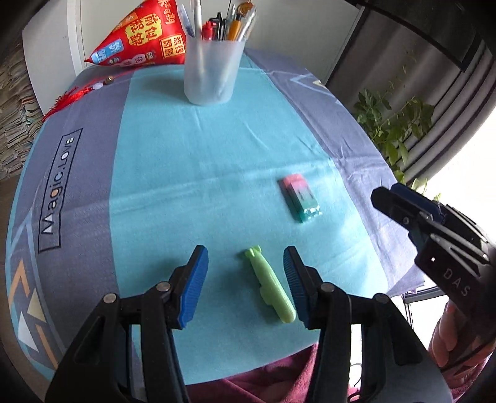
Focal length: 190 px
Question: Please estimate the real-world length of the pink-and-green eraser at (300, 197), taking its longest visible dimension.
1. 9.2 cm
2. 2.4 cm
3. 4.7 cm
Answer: 3. 4.7 cm

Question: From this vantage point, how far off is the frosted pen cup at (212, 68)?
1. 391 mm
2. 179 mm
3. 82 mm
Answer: 2. 179 mm

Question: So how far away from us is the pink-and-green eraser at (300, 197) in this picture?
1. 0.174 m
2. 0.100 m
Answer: 1. 0.174 m

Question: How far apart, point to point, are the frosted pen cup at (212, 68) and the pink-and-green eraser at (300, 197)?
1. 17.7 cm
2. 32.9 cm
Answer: 1. 17.7 cm

